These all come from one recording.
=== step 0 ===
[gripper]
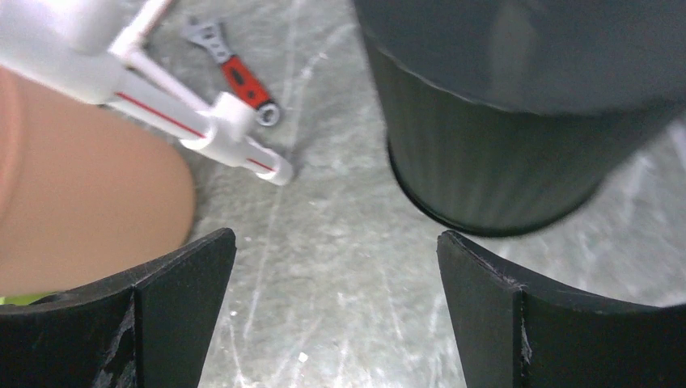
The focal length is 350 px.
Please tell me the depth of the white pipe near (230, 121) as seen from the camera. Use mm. roughly 299 millimetres
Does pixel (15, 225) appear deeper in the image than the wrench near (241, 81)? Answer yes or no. no
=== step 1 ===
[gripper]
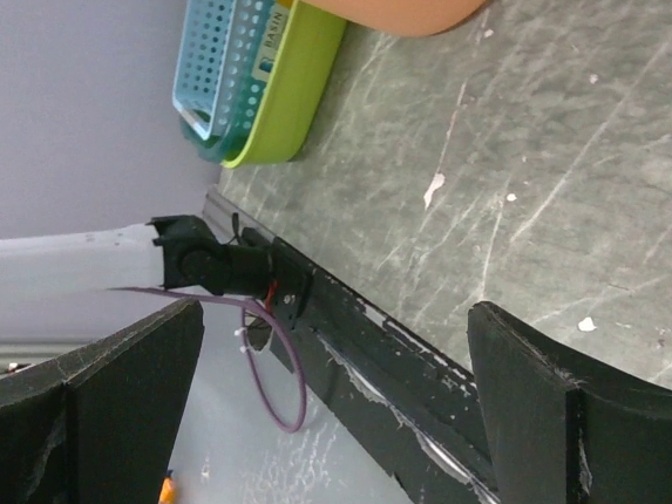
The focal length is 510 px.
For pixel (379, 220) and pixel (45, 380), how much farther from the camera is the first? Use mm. roughly 408 millimetres
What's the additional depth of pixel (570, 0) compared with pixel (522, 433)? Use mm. roughly 247 millimetres
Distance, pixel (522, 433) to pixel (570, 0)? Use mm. roughly 350 millimetres
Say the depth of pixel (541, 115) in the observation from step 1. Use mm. roughly 355 millimetres
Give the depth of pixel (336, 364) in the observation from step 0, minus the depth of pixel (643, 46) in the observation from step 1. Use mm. 96 millimetres
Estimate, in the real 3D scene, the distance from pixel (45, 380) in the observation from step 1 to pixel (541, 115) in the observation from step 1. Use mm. roughly 352 millimetres
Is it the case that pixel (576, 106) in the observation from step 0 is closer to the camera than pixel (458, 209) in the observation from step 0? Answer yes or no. yes
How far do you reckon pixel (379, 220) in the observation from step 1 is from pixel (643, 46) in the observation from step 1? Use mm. roughly 261 millimetres
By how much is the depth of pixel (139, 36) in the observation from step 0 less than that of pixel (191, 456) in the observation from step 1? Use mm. 271 millimetres
